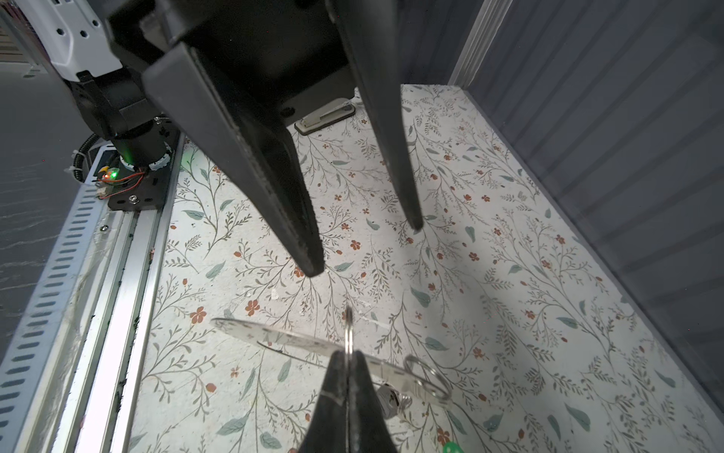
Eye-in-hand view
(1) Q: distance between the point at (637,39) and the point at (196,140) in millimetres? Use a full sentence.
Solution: From the point at (637,39) to the point at (196,140) it is 670 millimetres.
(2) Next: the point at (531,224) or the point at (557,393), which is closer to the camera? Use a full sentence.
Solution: In this photo, of the point at (531,224) and the point at (557,393), the one closer to the camera is the point at (557,393).
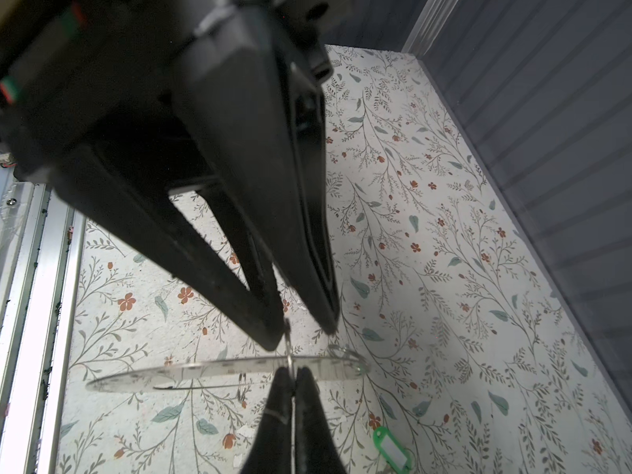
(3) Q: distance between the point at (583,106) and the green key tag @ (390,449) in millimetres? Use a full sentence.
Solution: From the point at (583,106) to the green key tag @ (390,449) it is 574 millimetres.
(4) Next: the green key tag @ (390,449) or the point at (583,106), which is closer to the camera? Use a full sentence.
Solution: In this photo, of the green key tag @ (390,449) and the point at (583,106), the one closer to the camera is the green key tag @ (390,449).
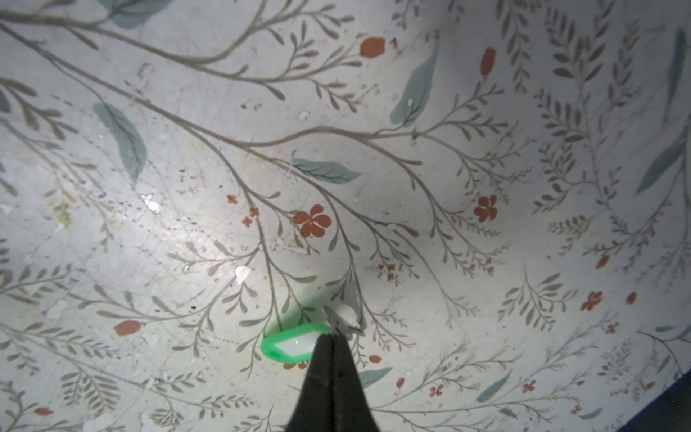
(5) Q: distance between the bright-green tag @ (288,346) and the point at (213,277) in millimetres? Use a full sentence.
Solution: From the bright-green tag @ (288,346) to the point at (213,277) it is 49 millimetres.
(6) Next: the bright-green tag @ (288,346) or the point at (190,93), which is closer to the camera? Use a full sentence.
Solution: In this photo, of the bright-green tag @ (288,346) and the point at (190,93), the one closer to the camera is the point at (190,93).
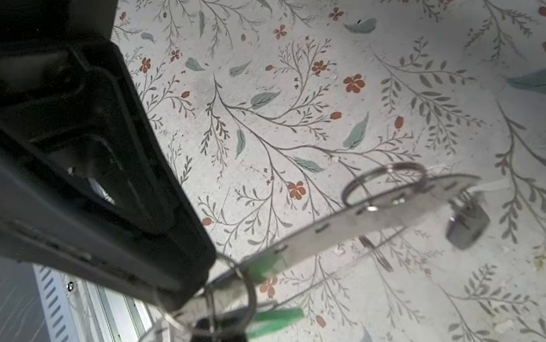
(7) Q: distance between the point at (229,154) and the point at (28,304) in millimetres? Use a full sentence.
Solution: From the point at (229,154) to the point at (28,304) it is 303 millimetres.
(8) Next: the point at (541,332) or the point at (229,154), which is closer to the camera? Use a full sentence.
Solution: In this photo, of the point at (541,332) and the point at (229,154), the one closer to the camera is the point at (541,332).
